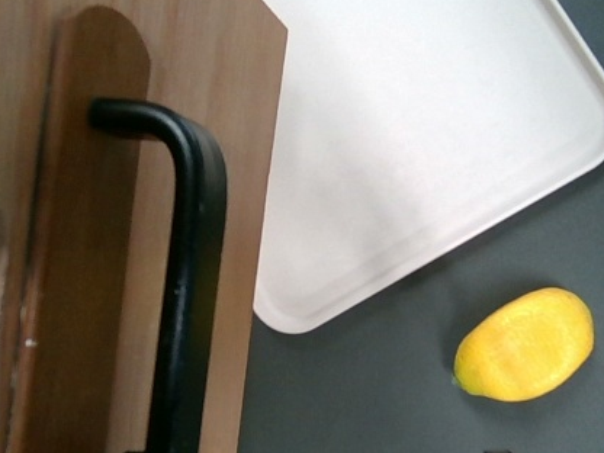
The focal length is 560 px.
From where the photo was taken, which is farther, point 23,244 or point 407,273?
point 407,273

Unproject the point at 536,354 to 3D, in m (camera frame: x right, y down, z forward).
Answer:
(0.131, 0.072, 0.298)

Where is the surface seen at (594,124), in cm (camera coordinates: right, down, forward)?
(17.8, -6.2, 33.1)

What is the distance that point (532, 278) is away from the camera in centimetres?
33.7

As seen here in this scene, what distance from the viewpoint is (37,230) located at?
13.2 centimetres

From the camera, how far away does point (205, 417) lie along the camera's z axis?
7.65 inches

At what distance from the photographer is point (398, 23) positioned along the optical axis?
0.382 metres

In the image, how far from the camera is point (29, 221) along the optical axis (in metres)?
0.131

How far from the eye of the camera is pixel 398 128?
0.376 m

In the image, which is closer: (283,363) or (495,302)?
(495,302)

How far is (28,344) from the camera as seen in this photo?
5.07 inches

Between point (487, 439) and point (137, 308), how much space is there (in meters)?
0.265

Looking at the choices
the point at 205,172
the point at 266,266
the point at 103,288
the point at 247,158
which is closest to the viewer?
the point at 205,172

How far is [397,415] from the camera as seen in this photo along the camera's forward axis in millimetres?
361

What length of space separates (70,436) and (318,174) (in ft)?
0.913

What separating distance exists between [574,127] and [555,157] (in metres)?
0.021

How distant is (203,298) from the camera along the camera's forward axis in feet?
0.415

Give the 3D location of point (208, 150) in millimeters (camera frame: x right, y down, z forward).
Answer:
(-21, -17, 134)

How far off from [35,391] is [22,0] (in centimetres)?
8.6

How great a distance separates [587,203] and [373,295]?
146 millimetres

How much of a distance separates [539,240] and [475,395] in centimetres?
10.7

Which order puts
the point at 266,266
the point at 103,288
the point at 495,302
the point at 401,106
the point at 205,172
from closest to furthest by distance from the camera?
the point at 205,172, the point at 103,288, the point at 495,302, the point at 401,106, the point at 266,266
